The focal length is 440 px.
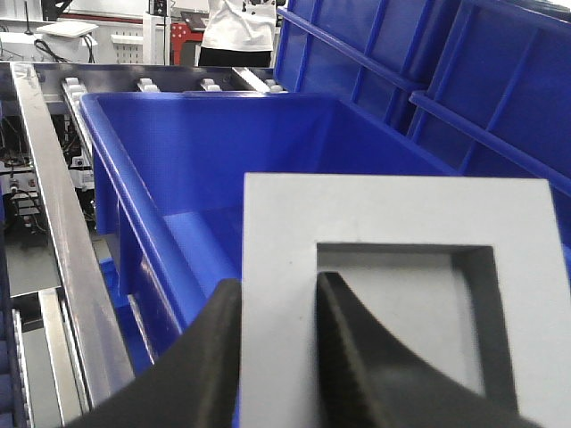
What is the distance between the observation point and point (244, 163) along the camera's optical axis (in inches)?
23.25

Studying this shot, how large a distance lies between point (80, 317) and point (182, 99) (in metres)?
0.250

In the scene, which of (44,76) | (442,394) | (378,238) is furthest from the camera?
(44,76)

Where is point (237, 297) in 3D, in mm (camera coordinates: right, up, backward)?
(-9, -26, -110)

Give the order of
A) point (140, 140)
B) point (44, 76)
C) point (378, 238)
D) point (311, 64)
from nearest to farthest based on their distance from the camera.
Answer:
point (378, 238) < point (140, 140) < point (44, 76) < point (311, 64)

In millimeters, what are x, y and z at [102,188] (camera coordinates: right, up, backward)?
(-185, 6, -474)

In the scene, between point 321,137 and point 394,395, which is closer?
point 394,395

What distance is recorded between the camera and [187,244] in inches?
21.18

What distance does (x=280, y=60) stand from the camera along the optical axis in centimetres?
106.1

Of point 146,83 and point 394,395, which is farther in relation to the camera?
point 146,83

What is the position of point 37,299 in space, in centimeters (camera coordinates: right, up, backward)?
(-56.1, -24.9, -104.5)

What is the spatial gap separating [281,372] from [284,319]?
12mm

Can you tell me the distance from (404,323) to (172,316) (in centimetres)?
16.2

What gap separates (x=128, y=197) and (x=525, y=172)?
492 mm

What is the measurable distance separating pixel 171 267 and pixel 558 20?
0.517m

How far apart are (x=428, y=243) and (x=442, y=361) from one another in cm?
3.2

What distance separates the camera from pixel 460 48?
62.6cm

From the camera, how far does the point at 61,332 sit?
967 mm

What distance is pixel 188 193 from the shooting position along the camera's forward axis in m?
0.571

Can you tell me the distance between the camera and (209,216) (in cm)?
59.2

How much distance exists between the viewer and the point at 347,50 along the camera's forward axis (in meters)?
0.838

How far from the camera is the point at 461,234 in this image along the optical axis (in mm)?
120

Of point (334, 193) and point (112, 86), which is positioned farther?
point (112, 86)
